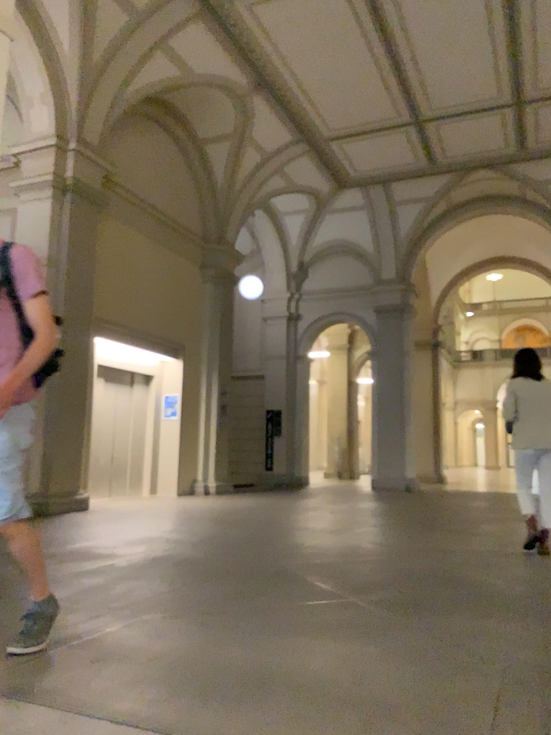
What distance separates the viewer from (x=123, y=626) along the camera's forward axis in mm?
2717

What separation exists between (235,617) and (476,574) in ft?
5.89

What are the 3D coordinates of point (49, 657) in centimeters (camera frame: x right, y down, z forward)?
(-86, 110, 232)

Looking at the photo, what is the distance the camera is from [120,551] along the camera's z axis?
442 cm

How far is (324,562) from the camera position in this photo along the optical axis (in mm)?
4211

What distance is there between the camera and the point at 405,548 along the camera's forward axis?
4746 mm

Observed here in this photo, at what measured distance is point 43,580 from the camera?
250cm

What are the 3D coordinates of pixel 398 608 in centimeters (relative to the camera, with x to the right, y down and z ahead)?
(61, 122, 310)

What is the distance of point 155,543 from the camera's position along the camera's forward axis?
4.79 meters

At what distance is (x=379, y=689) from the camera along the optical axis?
6.81ft

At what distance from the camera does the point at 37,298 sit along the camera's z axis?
232 cm

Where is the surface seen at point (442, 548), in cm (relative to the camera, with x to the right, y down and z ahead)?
(127, 141, 475)

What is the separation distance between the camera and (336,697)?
2.00 metres

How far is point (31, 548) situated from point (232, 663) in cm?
88

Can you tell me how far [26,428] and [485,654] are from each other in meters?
1.98
